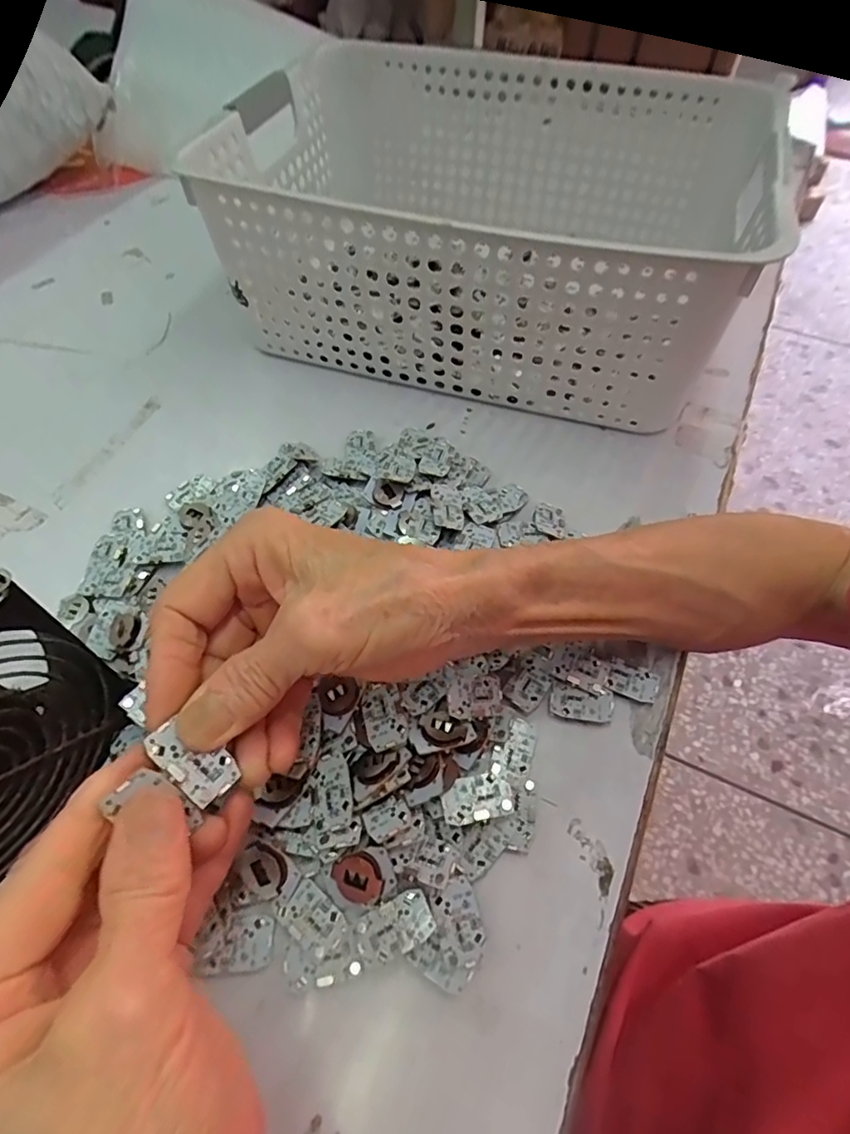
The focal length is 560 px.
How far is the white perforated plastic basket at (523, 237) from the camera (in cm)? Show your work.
Edges: (176, 164), (797, 246)
Actual span ~ 45.8 cm
Apparent span = sqrt((797 - 176)**2 + (246 - 164)**2) = 626 px
Distance from the camera = focal length * actual span / apparent span = 560 * 45.8 / 626 = 41.0 cm
